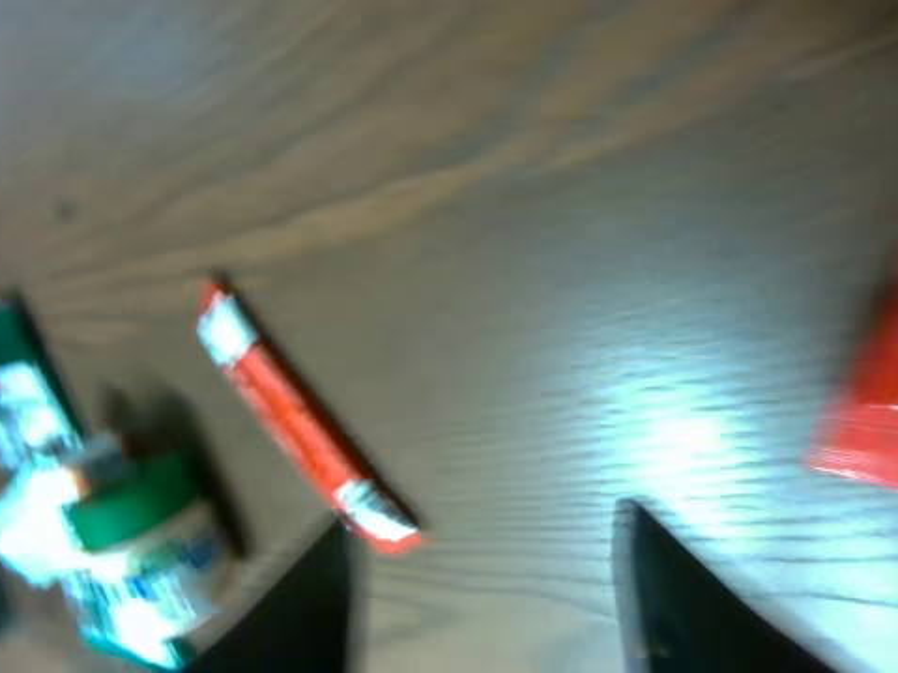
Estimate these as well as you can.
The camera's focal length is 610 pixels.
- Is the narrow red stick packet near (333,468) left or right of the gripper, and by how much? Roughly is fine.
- 0.07m to the left
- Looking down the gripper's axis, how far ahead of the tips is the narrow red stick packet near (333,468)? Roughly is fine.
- 0.16m
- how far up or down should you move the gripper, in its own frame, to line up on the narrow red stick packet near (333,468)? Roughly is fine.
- 0.10m down
